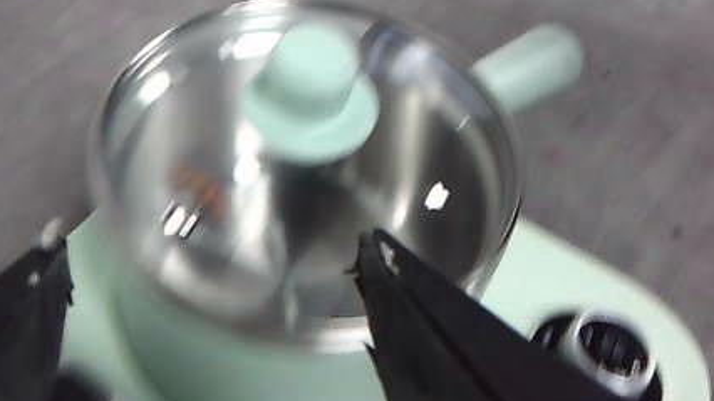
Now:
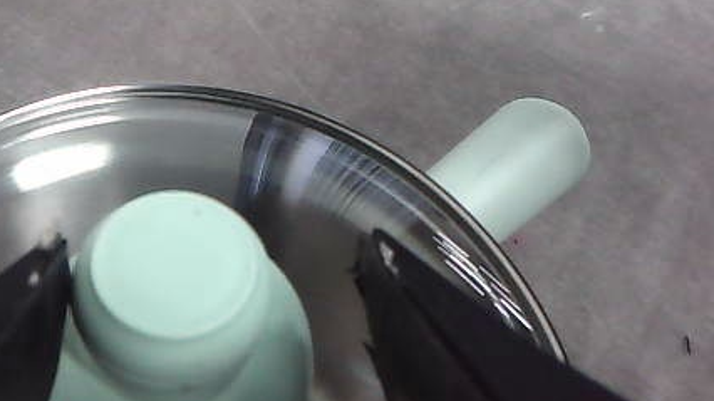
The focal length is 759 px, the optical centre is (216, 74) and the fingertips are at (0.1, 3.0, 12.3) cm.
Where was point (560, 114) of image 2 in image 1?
[567, 37]
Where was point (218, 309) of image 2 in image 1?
[335, 70]
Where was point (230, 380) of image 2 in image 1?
[338, 110]
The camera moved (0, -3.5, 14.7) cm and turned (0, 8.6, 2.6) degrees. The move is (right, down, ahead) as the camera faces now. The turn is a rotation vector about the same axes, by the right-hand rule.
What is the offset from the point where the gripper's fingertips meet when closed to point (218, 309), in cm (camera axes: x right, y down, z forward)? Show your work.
Same point in image 1: (335, 70)
Lens distortion: small
Without the rotation = (335, 70) rotated by (0, -8.6, -2.6) degrees = (220, 67)
Parallax in y = 67 - 309 = -242 px
Pixels from centre = 67 - 74 = -7 px
Depth = (focal length * move down - pixels from centre * move ahead) / parallax = (759 * (-3.5) - (-7) * 14.7) / (-242) = (-2656.5 - (-102.9)) / (-242) = -2553.6 / (-242) = 10.6 cm
Right of the camera = (x - centre x) * depth / focal length = (218 - 216) * 10.6 / 759 = 0.0 cm
Down from the camera = (y - centre y) * depth / focal length = (309 - 74) * 10.6 / 759 = 3.3 cm
From the fingertips = (right, down, depth) - fingertips = (0.0, 3.3, 10.6) - (0.1, 3.0, 12.3) = (-0.1, 0.3, -1.7) cm
Would the fingertips close on that exact spot? yes
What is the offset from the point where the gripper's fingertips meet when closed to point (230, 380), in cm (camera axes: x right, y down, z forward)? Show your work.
Same point in image 1: (338, 110)
Lens distortion: small
Without the rotation = (338, 110) rotated by (0, -8.6, -2.6) degrees = (225, 107)
Parallax in y = 107 - 380 = -273 px
Pixels from centre = 107 - 74 = 33 px
Depth = (focal length * move down - pixels from centre * move ahead) / parallax = (759 * (-3.5) - 33 * 14.7) / (-273) = (-2656.5 - 485.1) / (-273) = -3141.6 / (-273) = 11.5 cm
Right of the camera = (x - centre x) * depth / focal length = (230 - 216) * 11.5 / 759 = 0.2 cm
Down from the camera = (y - centre y) * depth / focal length = (380 - 74) * 11.5 / 759 = 4.6 cm
From the fingertips = (right, down, depth) - fingertips = (0.2, 4.6, 11.5) - (0.1, 3.0, 12.3) = (0.1, 1.6, -0.8) cm
Would the fingertips close on that exact spot? maybe
